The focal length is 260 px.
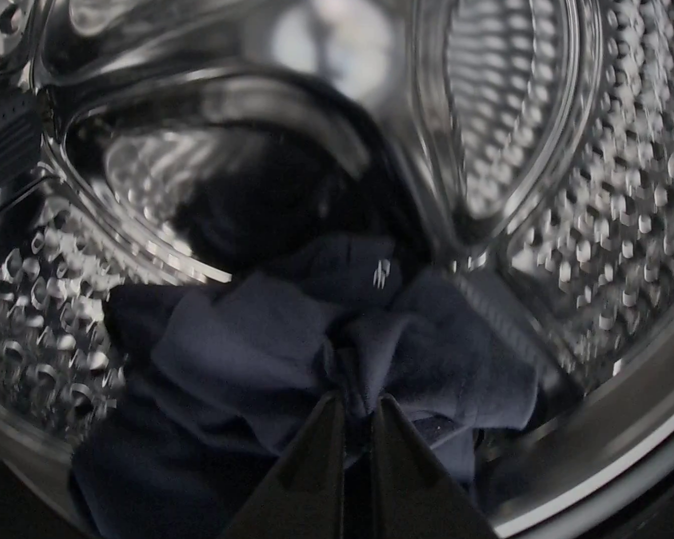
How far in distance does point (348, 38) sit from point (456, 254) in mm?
226

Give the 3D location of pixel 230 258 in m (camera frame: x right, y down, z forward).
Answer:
(-0.112, -0.011, 0.263)

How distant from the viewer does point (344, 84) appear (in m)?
0.146

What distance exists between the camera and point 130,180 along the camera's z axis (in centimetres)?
18.6

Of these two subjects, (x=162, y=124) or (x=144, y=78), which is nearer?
(x=144, y=78)

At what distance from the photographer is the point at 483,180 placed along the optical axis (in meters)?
0.236

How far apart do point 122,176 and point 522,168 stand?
395 mm

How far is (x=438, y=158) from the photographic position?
0.633 ft

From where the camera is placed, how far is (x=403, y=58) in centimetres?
13.3

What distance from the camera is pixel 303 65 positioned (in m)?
0.136

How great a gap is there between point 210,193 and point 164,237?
7.4 centimetres

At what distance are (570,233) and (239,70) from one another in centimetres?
30.9

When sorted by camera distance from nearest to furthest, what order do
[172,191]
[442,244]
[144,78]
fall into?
[144,78] < [172,191] < [442,244]

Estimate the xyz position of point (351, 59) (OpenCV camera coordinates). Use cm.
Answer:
(0.8, -13.3, 13.5)

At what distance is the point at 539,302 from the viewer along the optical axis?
21.6 cm

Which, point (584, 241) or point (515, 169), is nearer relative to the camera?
point (584, 241)

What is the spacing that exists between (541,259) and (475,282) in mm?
78

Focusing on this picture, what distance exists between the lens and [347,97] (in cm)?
15.4

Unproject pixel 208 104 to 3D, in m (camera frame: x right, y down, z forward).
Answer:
(-0.091, -0.113, 0.151)

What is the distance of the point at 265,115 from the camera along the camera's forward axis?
0.163 metres

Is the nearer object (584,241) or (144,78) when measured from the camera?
(144,78)

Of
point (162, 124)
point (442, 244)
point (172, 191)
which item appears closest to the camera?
point (162, 124)

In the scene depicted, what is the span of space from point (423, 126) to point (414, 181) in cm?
4.8
